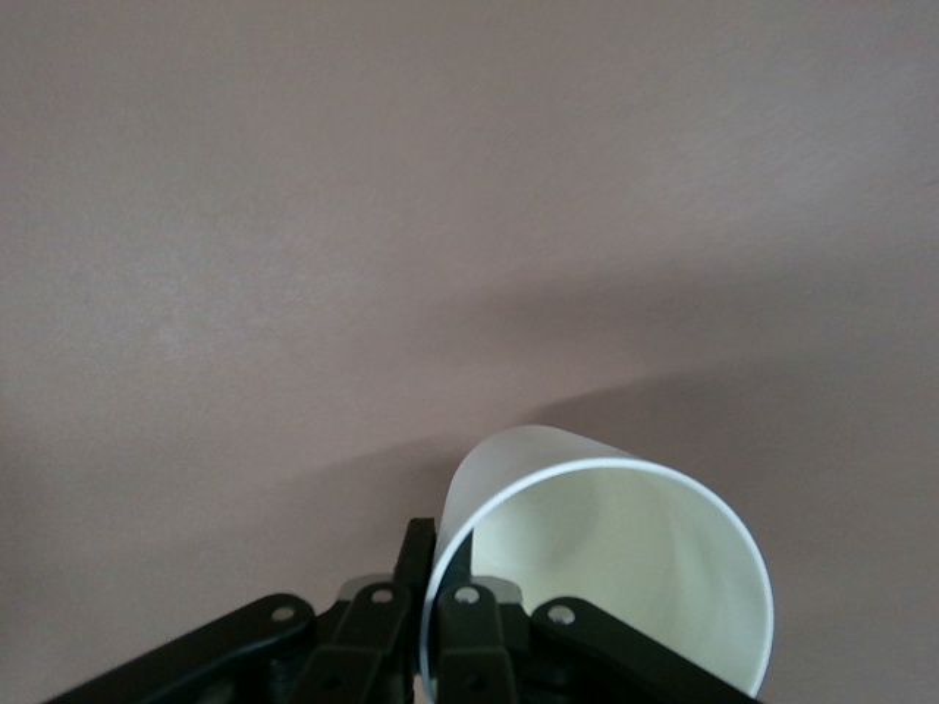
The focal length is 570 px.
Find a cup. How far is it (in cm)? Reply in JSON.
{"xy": [568, 517], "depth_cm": 20.3}
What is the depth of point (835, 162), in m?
0.245
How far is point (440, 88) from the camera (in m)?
0.235
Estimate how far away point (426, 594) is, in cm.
13.0
